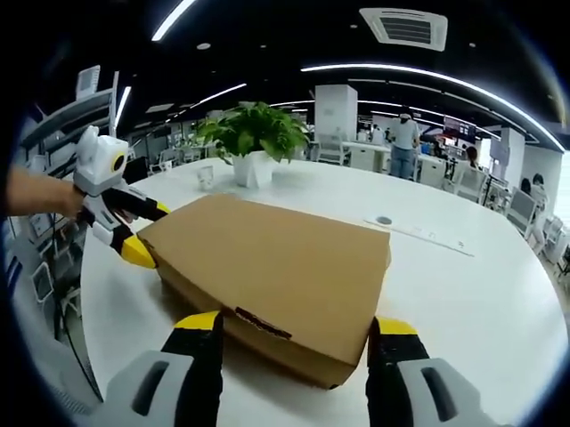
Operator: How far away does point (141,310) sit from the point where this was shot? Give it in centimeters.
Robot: Point (141,310) sits about 18.3 centimeters away.
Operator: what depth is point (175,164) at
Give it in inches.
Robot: The depth is 172.9 inches.
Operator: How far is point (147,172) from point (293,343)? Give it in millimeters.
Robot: Somewhere around 2837 millimeters.
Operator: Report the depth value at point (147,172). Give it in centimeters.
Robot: Its depth is about 191.3 centimeters.
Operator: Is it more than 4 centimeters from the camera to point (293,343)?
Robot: yes
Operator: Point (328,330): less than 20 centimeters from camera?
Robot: yes
